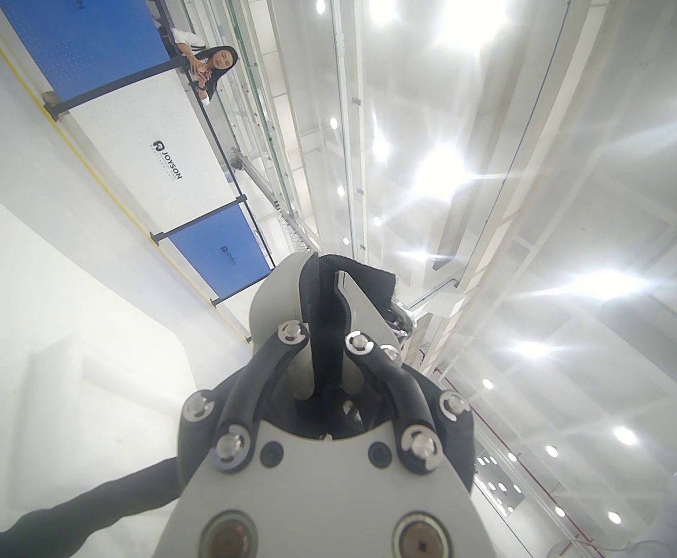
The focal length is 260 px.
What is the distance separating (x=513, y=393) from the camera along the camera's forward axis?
619.4 centimetres

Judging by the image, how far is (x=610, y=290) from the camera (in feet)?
11.10

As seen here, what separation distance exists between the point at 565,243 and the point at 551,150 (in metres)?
1.35

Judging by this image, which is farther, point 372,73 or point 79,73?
point 372,73

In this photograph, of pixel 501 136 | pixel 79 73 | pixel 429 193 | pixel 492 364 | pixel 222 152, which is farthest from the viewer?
pixel 492 364

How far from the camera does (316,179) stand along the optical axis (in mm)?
7423

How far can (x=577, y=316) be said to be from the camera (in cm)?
400.5

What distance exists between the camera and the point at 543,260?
408.9 cm

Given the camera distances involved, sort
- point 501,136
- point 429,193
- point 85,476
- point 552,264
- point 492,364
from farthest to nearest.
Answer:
point 492,364, point 429,193, point 552,264, point 501,136, point 85,476

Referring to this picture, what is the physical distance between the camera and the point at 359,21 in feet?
12.23

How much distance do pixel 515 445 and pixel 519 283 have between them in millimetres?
5656

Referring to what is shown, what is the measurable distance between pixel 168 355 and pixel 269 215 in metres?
8.24

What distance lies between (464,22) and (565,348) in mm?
5286

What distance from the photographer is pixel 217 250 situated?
3.35 m

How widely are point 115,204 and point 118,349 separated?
2.80 m

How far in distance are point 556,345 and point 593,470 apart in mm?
3322

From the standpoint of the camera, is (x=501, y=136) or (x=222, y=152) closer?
(x=222, y=152)

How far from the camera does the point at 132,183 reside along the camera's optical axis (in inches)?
95.28

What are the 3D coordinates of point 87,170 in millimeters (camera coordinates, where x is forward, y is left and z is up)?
(2035, 2214, 953)

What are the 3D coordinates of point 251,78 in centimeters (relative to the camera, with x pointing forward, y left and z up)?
(655.3, 233.3, 540.1)

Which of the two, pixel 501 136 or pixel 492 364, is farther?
pixel 492 364

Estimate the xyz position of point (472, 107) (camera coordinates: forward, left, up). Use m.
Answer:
(3.521, -1.888, 2.419)

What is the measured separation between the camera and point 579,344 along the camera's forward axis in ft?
13.74
